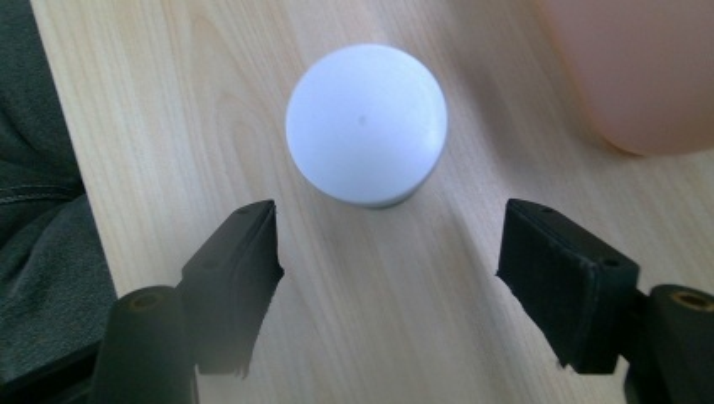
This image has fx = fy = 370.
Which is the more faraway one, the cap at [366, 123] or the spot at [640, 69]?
spot at [640, 69]
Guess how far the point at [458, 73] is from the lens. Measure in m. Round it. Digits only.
0.14
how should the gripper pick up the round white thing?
center the jaws on either side of it and close gently around its edge.
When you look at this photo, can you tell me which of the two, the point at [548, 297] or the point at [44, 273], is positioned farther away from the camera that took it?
point at [44, 273]
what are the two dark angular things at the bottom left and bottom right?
the gripper's fingers
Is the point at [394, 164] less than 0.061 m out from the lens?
No
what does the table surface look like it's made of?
it looks like light wood or a wood-grain laminate.
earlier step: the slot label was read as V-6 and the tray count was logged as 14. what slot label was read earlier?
the slot label was read as V-6.
